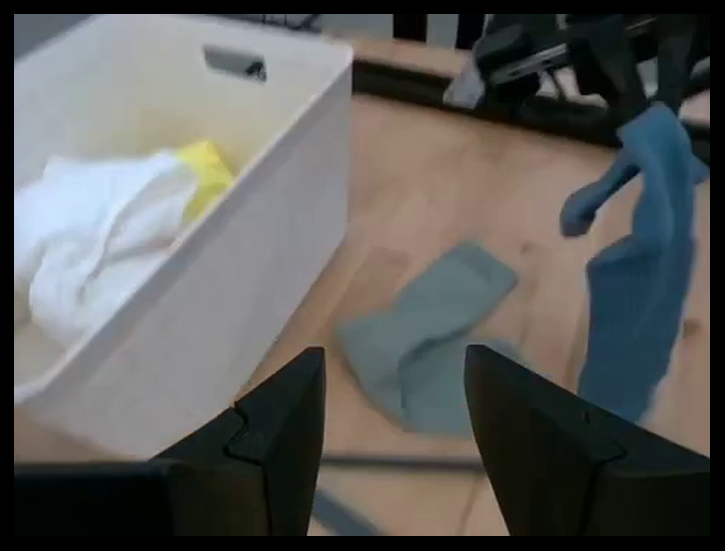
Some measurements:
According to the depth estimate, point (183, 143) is 59.3 cm from the camera.
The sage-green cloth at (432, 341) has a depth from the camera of 45.8 cm.
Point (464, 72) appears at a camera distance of 73.9 cm.
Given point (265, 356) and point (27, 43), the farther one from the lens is point (27, 43).
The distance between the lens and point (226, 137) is 55.7 cm.
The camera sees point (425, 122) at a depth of 70.7 cm.
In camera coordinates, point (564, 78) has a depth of 73.3 cm.
